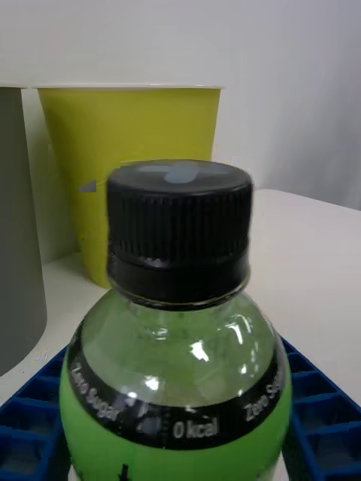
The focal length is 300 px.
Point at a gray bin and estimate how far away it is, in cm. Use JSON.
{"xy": [22, 308], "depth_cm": 26.3}
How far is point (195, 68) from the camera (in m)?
0.495
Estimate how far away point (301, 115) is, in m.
0.734
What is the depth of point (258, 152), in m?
0.692
